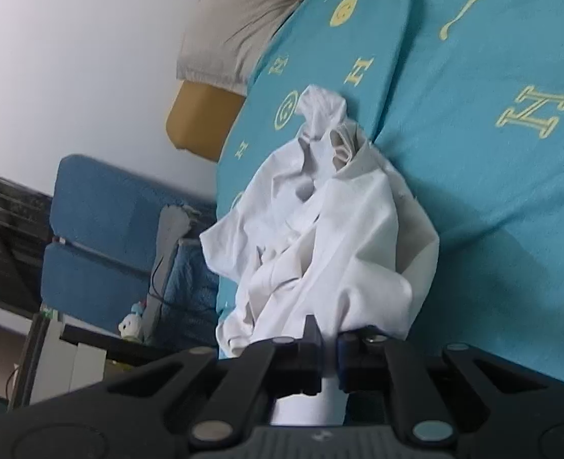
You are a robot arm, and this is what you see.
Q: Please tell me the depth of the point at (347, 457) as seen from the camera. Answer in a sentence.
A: Measured from the camera, the point at (347, 457) is 0.050 m away.
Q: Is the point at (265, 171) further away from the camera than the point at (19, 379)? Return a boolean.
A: False
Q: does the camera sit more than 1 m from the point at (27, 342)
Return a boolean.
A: False
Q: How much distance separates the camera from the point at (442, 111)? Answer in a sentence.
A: The range from the camera to the point at (442, 111) is 0.275 m.
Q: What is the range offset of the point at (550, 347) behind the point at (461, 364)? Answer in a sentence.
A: In this image, the point at (550, 347) is behind the point at (461, 364) by roughly 0.065 m.
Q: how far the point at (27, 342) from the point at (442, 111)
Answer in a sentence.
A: The straight-line distance between the point at (27, 342) and the point at (442, 111) is 0.874 m.
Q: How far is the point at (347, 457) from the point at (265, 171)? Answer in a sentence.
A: The actual distance between the point at (347, 457) and the point at (265, 171) is close to 0.376 m.
